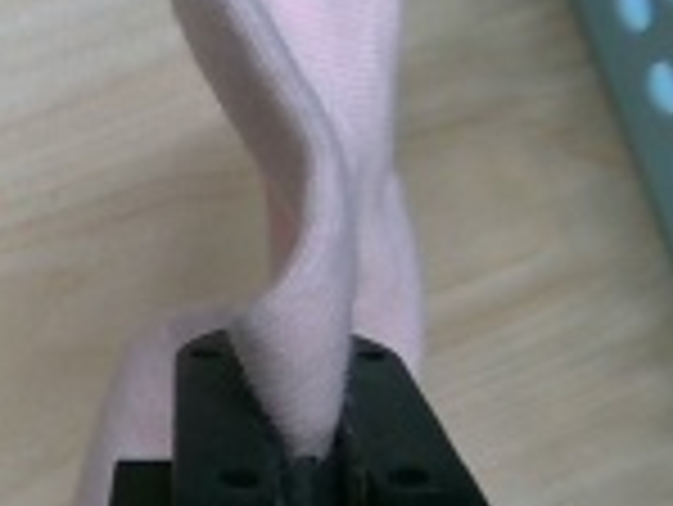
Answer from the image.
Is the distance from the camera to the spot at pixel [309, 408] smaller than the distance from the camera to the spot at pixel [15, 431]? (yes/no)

Yes.

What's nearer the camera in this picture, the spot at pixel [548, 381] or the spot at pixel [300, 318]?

The spot at pixel [300, 318].

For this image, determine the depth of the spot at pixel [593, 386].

Roughly 195 mm.

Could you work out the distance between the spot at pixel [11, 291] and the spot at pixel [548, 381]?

Roughly 104 mm.

